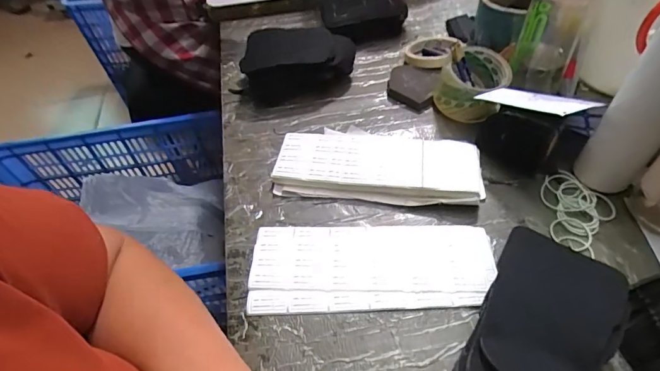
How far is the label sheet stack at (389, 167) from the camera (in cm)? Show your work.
Edge pixels: (276, 159), (481, 175)
Real size ~ 27.2 cm
Size in pixels = sqrt((481 - 276)**2 + (175 - 159)**2) = 206 px
Focal length ~ 400 px
Distance from the camera = focal length * real size / size in pixels = 400 * 27.2 / 206 = 52.8 cm
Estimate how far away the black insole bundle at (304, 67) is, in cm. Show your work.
Edge pixels: (247, 81), (353, 42)
Real size ~ 17.9 cm
Size in pixels = sqrt((353 - 247)**2 + (81 - 42)**2) = 113 px
Distance from the camera = focal length * real size / size in pixels = 400 * 17.9 / 113 = 63.4 cm
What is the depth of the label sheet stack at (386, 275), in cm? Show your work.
Edge pixels: (249, 270), (497, 270)
Real size ~ 27.6 cm
Size in pixels = 497 - 249 = 248 px
Distance from the camera = focal length * real size / size in pixels = 400 * 27.6 / 248 = 44.5 cm
